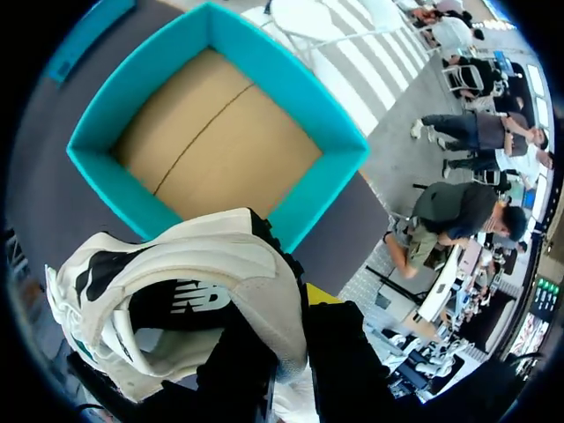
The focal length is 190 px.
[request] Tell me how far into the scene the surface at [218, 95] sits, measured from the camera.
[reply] The depth is 269 millimeters.
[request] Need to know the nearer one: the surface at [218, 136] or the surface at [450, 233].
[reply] Looks like the surface at [218, 136].
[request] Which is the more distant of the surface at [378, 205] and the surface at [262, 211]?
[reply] My answer is the surface at [378, 205].
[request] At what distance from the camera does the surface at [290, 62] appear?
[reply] It's about 185 millimeters away.
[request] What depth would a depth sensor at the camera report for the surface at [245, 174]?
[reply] Looks like 330 millimeters.
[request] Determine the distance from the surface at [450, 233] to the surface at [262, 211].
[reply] I get 1064 millimeters.
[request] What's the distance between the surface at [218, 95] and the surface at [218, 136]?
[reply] Best guess: 82 millimeters.
